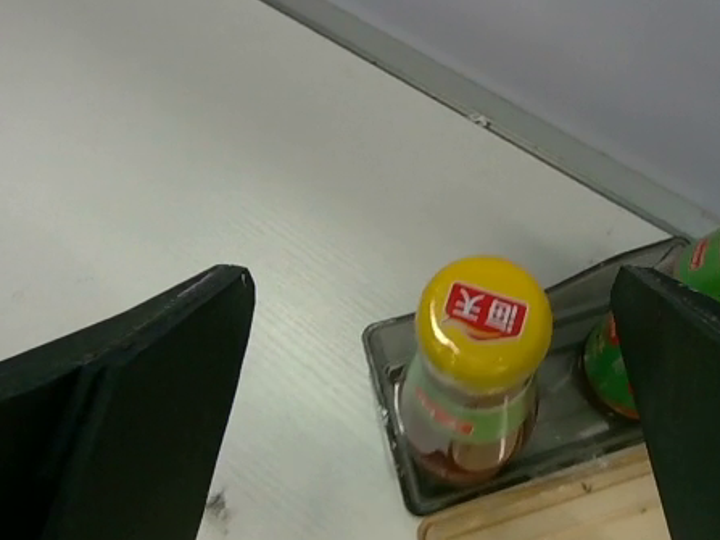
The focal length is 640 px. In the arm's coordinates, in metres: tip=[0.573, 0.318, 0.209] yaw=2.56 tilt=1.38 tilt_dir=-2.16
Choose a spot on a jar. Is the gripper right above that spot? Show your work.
Jar: pixel (469, 395)
Spot straight below the gripper: (429, 289)
Offset right in the picture ~ 0.011 m
Offset up in the picture ~ -0.023 m
Picture right, in the arm's axes = (cos(yaw), sin(yaw)) = (cos(2.56), sin(2.56)) = (-0.836, 0.549)
Picture up, in the arm's axes = (-sin(yaw), cos(yaw)) = (-0.549, -0.836)
Move = offset right * picture right + offset up * picture up = 0.011 * (-0.836, 0.549) + (-0.023) * (-0.549, -0.836) = (0.003, 0.025) m
Target = tip + move = (0.573, 0.318) + (0.003, 0.025) = (0.576, 0.343) m
Length of the move = sqrt(0.003**2 + 0.025**2) = 0.025 m
Lined up (within 0.02 m)? 0.025 >= 0.02, so no
